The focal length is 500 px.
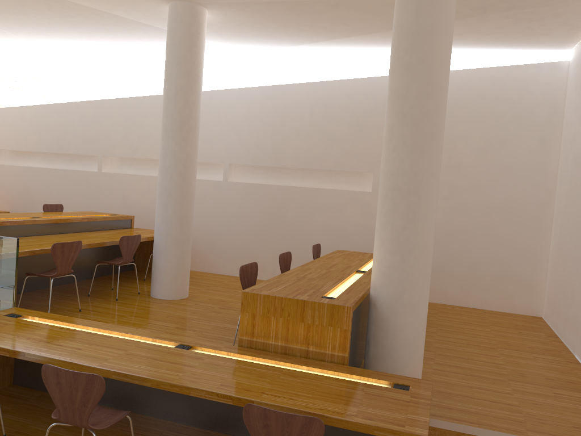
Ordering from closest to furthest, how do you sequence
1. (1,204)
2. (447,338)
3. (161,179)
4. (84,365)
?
(84,365) < (447,338) < (161,179) < (1,204)

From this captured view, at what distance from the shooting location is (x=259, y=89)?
721cm

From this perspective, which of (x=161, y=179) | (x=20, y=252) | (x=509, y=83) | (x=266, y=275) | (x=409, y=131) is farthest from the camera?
(x=266, y=275)

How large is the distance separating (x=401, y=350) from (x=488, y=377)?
2.84ft

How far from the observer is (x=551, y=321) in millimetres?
5743

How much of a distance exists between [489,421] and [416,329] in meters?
0.74

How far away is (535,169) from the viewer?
6180mm

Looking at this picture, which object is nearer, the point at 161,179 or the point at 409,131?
the point at 409,131

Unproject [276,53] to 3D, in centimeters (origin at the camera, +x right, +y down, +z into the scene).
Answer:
(-20, -233, 711)

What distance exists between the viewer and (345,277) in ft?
14.0

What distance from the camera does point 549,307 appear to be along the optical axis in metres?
5.89

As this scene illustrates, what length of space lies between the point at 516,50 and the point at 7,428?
6409 millimetres

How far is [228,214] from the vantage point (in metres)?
7.41

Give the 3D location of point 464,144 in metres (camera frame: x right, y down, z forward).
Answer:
(2.22, -0.94, 6.42)

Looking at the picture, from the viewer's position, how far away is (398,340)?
3.54 meters

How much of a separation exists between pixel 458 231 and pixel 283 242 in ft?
7.77

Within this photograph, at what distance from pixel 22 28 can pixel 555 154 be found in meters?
7.35

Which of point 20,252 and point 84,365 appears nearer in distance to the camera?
point 84,365

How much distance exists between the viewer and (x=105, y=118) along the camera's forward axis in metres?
8.00

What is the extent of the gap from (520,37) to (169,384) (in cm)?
521

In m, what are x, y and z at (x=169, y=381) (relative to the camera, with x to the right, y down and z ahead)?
(-0.65, 0.88, 2.72)

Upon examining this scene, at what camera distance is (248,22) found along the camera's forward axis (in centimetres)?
591
